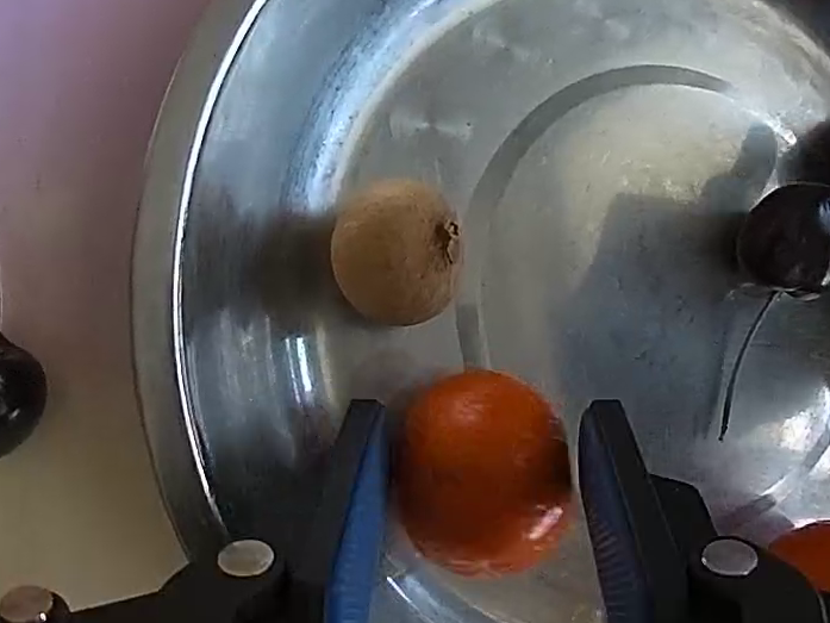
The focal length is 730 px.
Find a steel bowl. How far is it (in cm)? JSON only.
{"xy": [266, 83], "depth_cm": 12.5}
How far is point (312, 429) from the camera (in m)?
0.134
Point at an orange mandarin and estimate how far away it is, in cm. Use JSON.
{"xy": [476, 469], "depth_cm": 11.5}
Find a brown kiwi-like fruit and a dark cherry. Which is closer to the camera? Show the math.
Brown kiwi-like fruit: at (395, 251), depth ≈ 12.9 cm
Dark cherry: at (793, 240), depth ≈ 15.6 cm
Depths: 12.9 < 15.6
Closer to the camera: brown kiwi-like fruit
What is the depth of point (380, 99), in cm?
15.2
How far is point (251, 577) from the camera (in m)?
0.076
